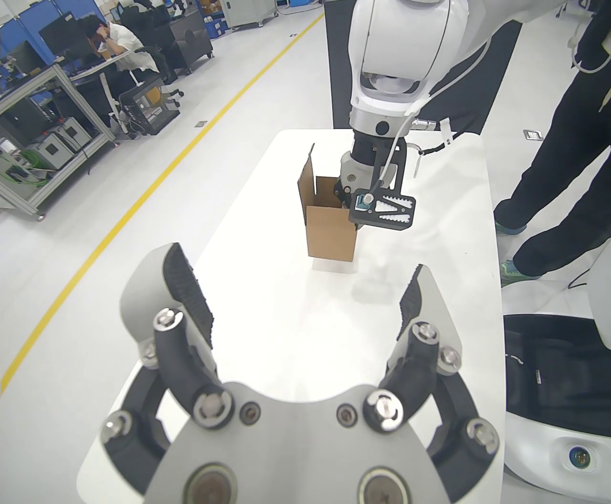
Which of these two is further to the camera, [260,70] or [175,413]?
[260,70]

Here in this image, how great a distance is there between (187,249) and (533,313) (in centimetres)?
165.5

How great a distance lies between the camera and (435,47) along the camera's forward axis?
19.1 centimetres

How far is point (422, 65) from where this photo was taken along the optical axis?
8.21 inches

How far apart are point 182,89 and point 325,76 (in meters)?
2.165

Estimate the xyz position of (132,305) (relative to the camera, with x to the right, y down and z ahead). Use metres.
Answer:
(-0.061, 0.019, 0.082)

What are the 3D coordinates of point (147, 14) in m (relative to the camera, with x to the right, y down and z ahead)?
(-1.861, -2.973, 2.500)

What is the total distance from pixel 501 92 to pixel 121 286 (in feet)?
11.179

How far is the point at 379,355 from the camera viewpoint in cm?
35.4

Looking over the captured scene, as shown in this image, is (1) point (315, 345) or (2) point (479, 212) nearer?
(1) point (315, 345)

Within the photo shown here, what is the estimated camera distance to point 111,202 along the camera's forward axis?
1.942m

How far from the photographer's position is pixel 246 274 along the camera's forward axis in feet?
1.604

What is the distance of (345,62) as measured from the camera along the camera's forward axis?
99.7cm

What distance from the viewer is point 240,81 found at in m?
2.932

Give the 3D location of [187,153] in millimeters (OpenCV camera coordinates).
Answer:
(-1057, -967, 2139)

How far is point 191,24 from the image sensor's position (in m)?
3.351

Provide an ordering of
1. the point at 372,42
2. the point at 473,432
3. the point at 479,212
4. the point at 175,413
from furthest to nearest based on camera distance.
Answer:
the point at 479,212 > the point at 175,413 > the point at 372,42 > the point at 473,432

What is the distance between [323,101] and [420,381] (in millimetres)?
2661

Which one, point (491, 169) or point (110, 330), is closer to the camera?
point (110, 330)

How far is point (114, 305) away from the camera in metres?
1.332

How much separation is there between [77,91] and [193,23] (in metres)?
2.513

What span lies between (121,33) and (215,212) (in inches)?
96.43

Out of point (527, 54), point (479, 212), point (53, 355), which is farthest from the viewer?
point (527, 54)
